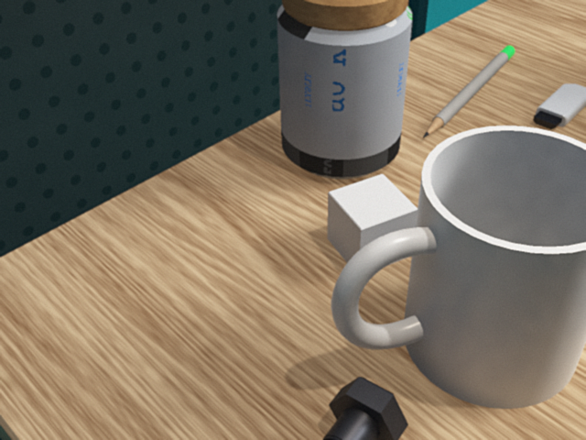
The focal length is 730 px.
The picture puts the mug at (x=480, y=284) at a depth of 24.7 centimetres.
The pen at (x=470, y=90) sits 45.1 centimetres from the camera.
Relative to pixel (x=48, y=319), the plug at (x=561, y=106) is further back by 10.9 centimetres.
